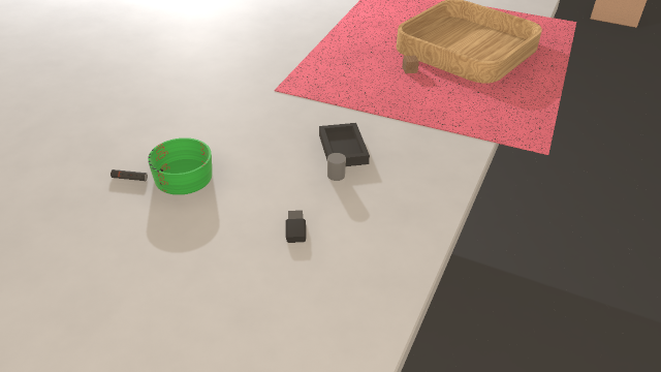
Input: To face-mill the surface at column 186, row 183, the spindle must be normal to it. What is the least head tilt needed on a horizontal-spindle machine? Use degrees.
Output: 4°
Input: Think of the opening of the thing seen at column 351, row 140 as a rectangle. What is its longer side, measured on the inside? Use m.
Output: 0.064 metres
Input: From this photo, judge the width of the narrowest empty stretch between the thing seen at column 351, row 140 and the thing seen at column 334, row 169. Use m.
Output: 0.004 metres
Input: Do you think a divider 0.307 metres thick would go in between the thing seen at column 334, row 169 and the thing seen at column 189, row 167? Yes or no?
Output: no
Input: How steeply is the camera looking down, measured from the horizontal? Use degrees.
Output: 40°
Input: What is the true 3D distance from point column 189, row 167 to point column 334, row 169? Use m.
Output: 0.186 metres
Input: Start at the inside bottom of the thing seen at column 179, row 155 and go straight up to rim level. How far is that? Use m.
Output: 0.030 metres
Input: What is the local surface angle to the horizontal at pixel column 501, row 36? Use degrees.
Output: 2°
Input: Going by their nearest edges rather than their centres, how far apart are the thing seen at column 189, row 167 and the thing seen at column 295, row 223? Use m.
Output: 0.116 metres
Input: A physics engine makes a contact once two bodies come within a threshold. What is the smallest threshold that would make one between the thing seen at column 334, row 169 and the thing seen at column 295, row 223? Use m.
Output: 0.075 metres
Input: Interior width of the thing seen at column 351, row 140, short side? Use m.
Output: 0.040 metres
